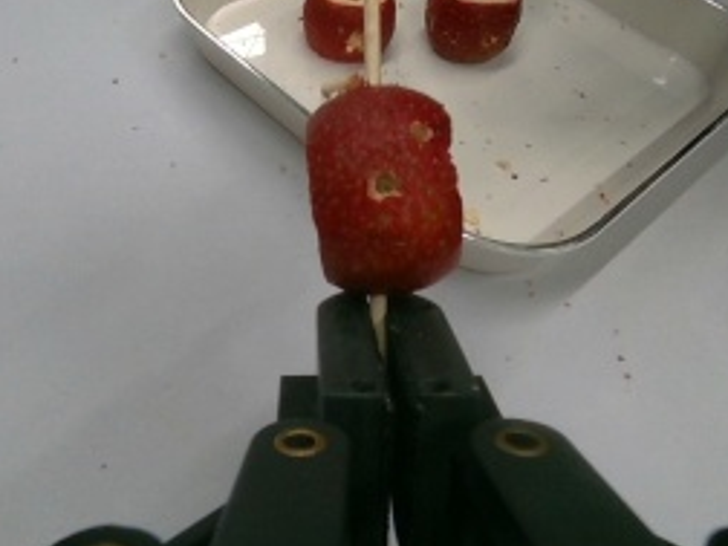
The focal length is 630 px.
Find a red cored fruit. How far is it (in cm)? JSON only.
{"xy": [472, 13], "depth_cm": 18.8}
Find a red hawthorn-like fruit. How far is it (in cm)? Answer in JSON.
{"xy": [382, 174], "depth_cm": 8.0}
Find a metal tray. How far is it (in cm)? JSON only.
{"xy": [596, 117], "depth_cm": 19.6}
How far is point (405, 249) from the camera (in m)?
0.084
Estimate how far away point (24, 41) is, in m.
0.197
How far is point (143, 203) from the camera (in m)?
0.165
